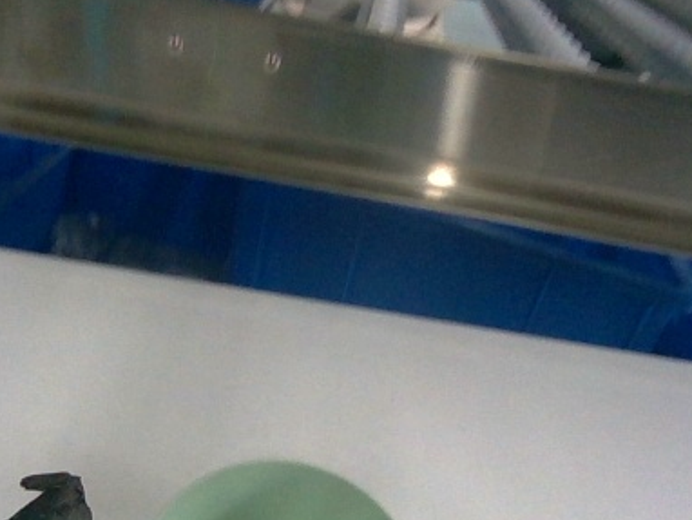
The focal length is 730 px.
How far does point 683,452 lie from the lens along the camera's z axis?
459mm

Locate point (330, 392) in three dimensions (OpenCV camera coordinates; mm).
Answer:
(-10, 83, 447)

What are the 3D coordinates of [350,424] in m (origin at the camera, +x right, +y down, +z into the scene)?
(0.003, 0.099, 0.428)

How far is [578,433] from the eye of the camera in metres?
0.45

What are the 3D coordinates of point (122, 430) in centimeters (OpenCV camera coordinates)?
(-12.6, 9.6, 39.7)

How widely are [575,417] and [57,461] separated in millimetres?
317

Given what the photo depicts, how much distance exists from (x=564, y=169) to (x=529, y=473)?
0.619 feet

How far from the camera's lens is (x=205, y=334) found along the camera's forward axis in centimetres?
47.0

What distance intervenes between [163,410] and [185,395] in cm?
1.7

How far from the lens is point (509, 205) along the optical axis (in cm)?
47.9

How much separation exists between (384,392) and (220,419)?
106mm

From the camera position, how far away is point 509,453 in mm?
430

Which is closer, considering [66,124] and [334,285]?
[66,124]

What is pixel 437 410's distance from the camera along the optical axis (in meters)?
0.45

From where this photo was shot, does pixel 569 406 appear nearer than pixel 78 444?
No

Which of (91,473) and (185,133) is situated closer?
(91,473)

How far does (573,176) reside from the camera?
46.5 cm

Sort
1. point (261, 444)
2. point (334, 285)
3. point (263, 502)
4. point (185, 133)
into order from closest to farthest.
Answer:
point (263, 502), point (261, 444), point (185, 133), point (334, 285)

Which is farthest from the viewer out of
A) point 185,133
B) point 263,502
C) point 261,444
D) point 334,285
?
point 334,285

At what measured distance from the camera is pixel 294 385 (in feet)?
1.46

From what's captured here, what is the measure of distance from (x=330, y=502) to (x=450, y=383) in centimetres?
15.5

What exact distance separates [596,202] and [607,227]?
22 mm

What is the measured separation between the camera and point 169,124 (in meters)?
0.46
